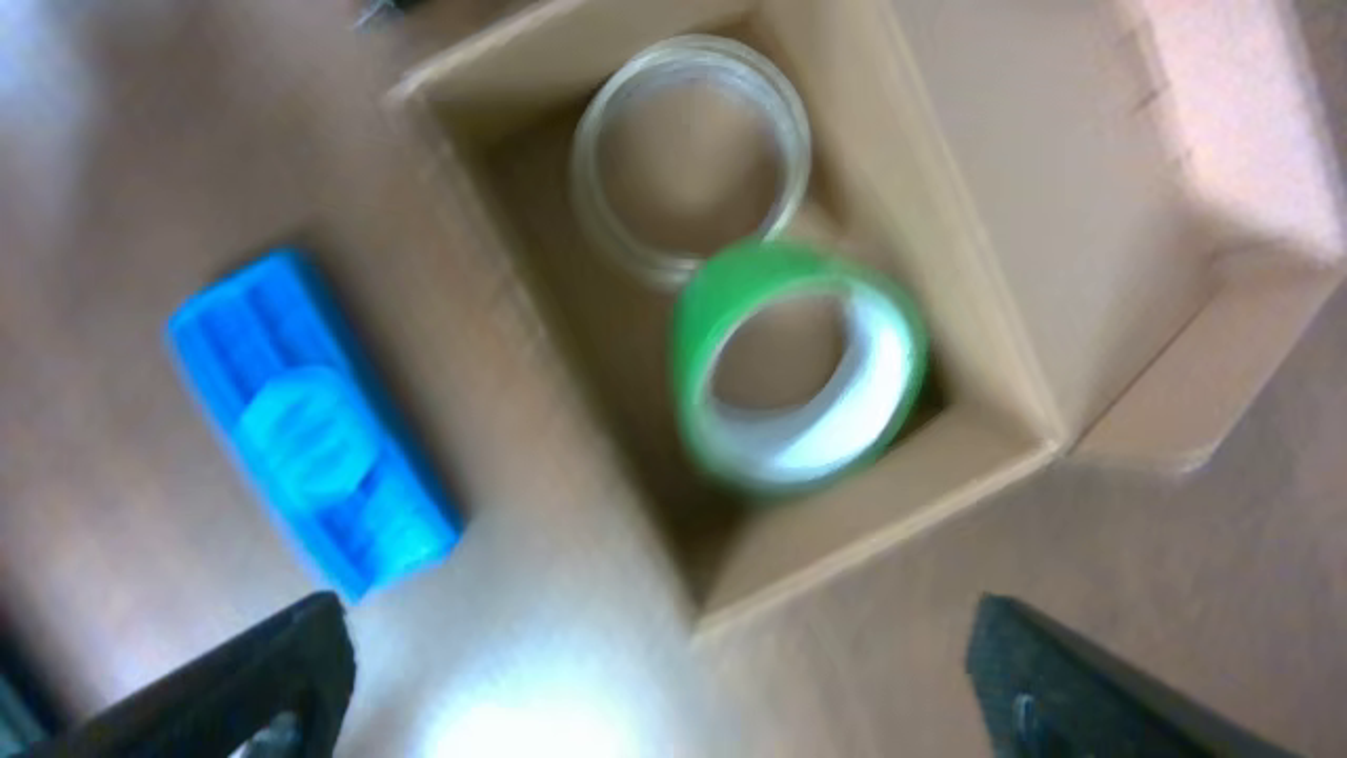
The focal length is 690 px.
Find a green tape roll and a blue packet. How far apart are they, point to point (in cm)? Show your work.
Green tape roll: at (773, 451), depth ≈ 27.7 cm
Blue packet: at (278, 375), depth ≈ 28.0 cm
Gap in the image plane ≈ 20.6 cm
Depth gap = 28.0 - 27.7 = 0.3 cm
Distance = √(gap in the image plane² + depth gap²) = √(20.6² + 0.3²) = 20.6 cm
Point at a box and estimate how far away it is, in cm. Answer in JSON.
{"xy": [1074, 158], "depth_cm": 23.5}
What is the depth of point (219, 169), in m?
0.288
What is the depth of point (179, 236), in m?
0.291
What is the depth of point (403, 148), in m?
0.290
